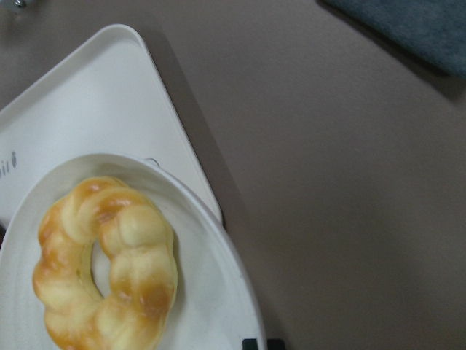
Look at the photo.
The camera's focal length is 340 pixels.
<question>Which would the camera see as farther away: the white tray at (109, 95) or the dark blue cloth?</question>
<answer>The white tray</answer>
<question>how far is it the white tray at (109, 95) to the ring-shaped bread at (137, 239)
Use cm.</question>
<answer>18.6 centimetres</answer>
